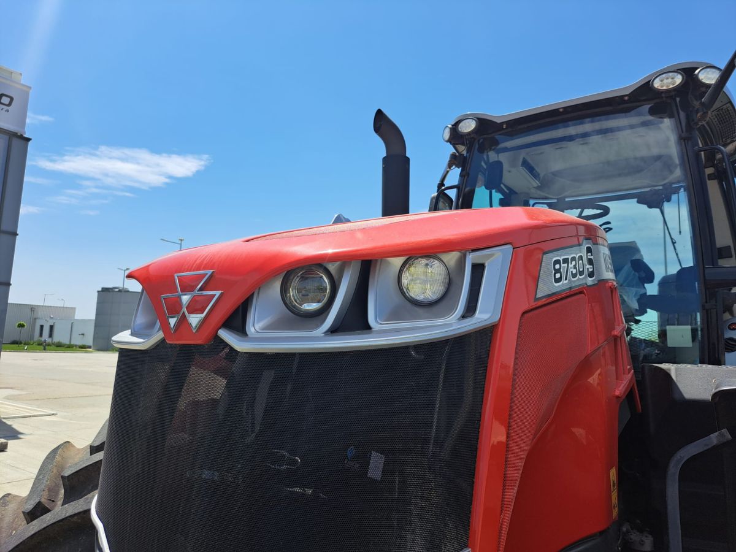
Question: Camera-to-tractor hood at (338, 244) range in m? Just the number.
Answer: 1.60

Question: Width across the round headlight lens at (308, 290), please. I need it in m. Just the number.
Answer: 0.10

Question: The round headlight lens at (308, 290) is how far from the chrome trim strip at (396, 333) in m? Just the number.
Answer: 0.22

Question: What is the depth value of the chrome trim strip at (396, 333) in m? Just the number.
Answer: 1.48

